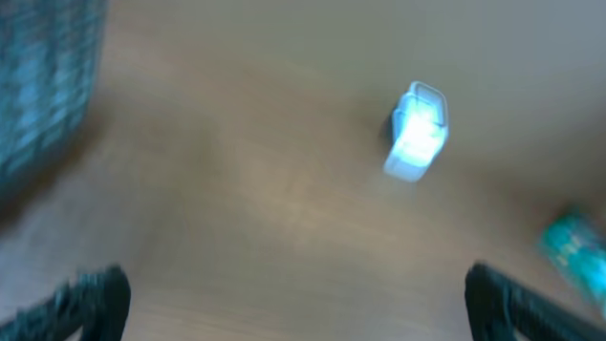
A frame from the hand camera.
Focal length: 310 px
If I'm looking through this camera, how far away is the spot at pixel (427, 183)?
a. 35 centimetres
b. 56 centimetres
c. 90 centimetres
d. 22 centimetres
=> b.
If I'm looking through this camera, how far away is the spot at pixel (176, 173)?
a. 17 centimetres
b. 25 centimetres
c. 50 centimetres
d. 35 centimetres
=> d.
If I'm looking through this camera, how far away is the spot at pixel (116, 179)?
a. 32 centimetres
b. 18 centimetres
c. 10 centimetres
d. 6 centimetres
=> a.
If I'm looking through this camera, how far away is the spot at pixel (348, 304)?
a. 66 centimetres
b. 47 centimetres
c. 33 centimetres
d. 24 centimetres
=> c.
